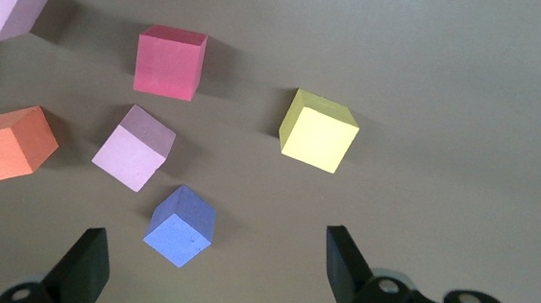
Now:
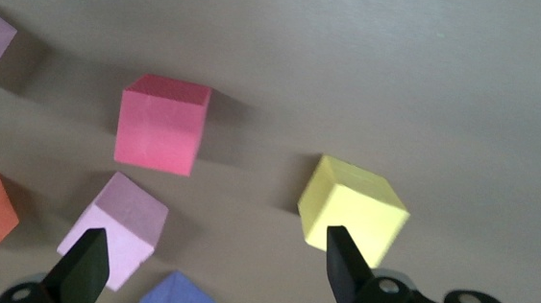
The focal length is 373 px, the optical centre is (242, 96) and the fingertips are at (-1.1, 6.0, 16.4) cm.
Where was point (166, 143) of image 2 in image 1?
[173, 75]
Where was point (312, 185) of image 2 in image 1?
[288, 112]
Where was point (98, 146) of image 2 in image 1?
[119, 84]
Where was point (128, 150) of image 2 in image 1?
[143, 81]
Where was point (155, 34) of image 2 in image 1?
out of view
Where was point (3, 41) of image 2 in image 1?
[43, 0]
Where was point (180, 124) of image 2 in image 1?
[183, 60]
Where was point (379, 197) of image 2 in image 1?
[338, 117]
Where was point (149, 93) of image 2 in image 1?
[159, 37]
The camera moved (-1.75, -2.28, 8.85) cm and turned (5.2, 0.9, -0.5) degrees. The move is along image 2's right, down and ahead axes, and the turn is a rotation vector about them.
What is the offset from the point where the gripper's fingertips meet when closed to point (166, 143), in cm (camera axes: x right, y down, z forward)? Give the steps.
Same point in image 1: (173, 75)
Lens distortion: small
Corrected for the turn = (173, 75) rotated by (-5.2, -0.9, 0.5) degrees = (167, 108)
Disparity in y = 108 - 143 = -35 px
Pixels from centre = 108 - 96 = 12 px
Depth = (focal length * move down - pixels from centre * move ahead) / disparity = (373 * (-2.28) - 12 * 8.85) / (-35) = (-850.44 - 106.2) / (-35) = -956.64 / (-35) = 27.3 cm
Right of the camera = (x - centre x) * depth / focal length = (166 - 242) * 27.3 / 373 = -5.6 cm
Down from the camera = (y - centre y) * depth / focal length = (143 - 96) * 27.3 / 373 = 3.4 cm
From the fingertips = (right, down, depth) - fingertips = (-5.6, 3.4, 27.3) - (-1.1, 6.0, 16.4) = (-4.5, -2.6, 10.9) cm
If I closed now, would that point be between the fingertips? no
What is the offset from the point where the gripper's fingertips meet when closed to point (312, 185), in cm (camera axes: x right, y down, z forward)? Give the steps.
Same point in image 1: (288, 112)
Lens distortion: small
Corrected for the turn = (288, 112) rotated by (-5.2, -0.9, 0.5) degrees = (282, 146)
Disparity in y = 146 - 185 = -39 px
Pixels from centre = 146 - 96 = 50 px
Depth = (focal length * move down - pixels from centre * move ahead) / disparity = (373 * (-2.28) - 50 * 8.85) / (-39) = (-850.44 - 442.5) / (-39) = -1292.94 / (-39) = 33.2 cm
Right of the camera = (x - centre x) * depth / focal length = (312 - 242) * 33.2 / 373 = 6.2 cm
Down from the camera = (y - centre y) * depth / focal length = (185 - 96) * 33.2 / 373 = 7.9 cm
From the fingertips = (right, down, depth) - fingertips = (6.2, 7.9, 33.2) - (-1.1, 6.0, 16.4) = (7.3, 1.9, 16.8) cm
If I closed now, would that point be between the fingertips? no
